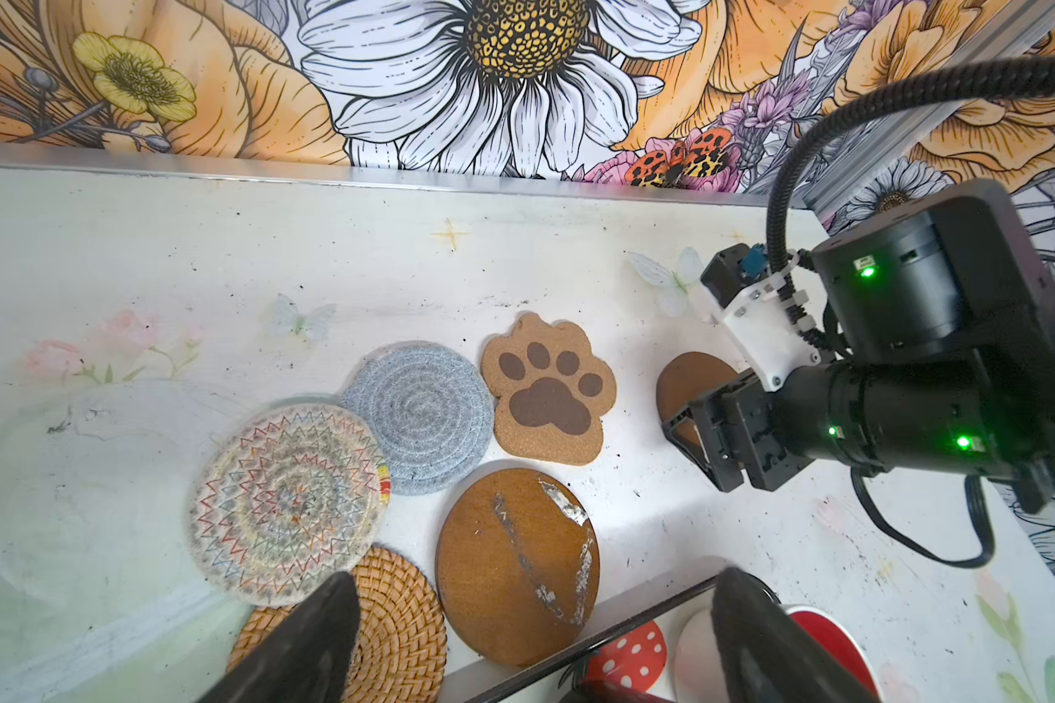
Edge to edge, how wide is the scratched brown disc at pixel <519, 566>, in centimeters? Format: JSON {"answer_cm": 11.0}
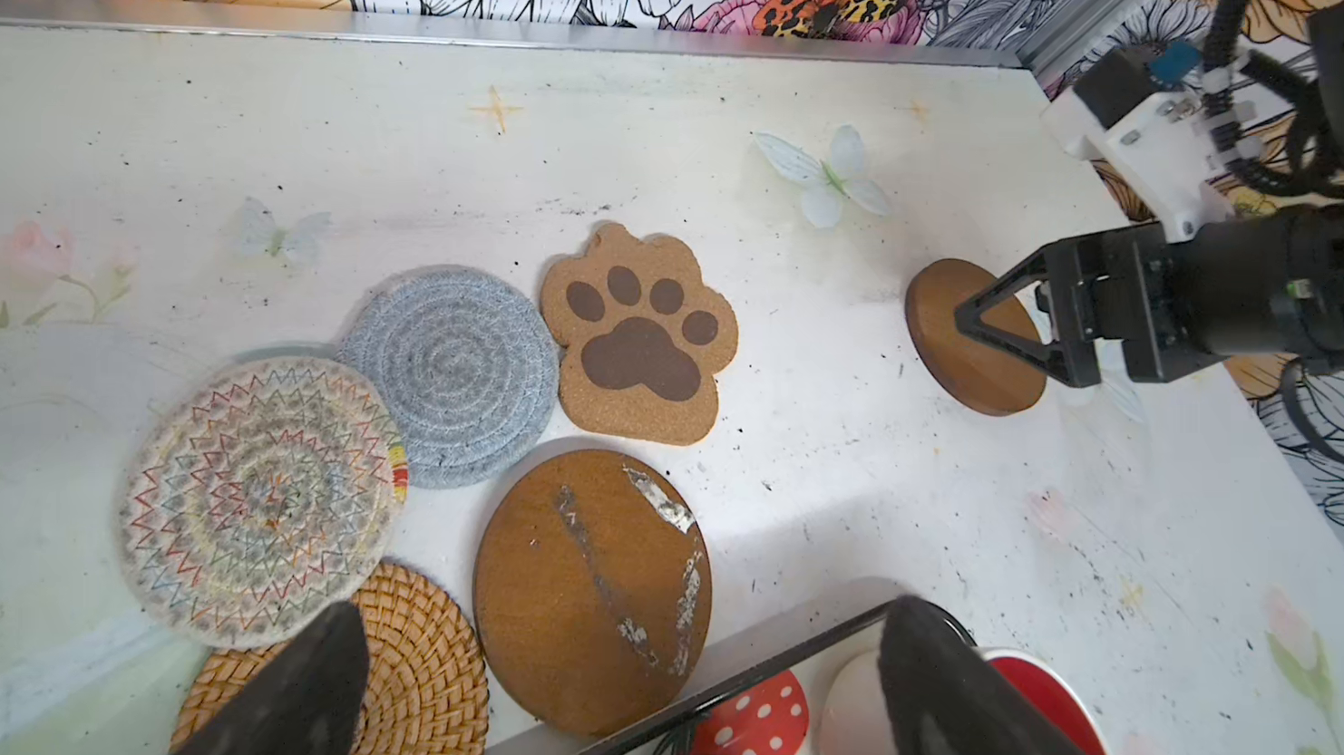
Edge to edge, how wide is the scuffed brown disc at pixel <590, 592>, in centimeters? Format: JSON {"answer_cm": 11.2}
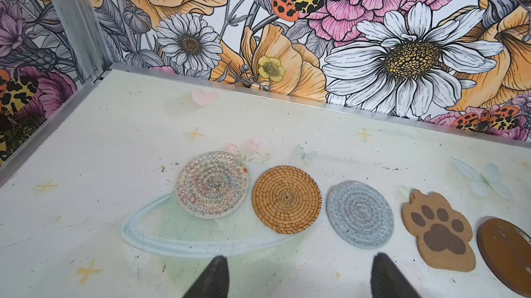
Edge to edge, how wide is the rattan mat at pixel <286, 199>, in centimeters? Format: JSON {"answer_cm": 10.8}
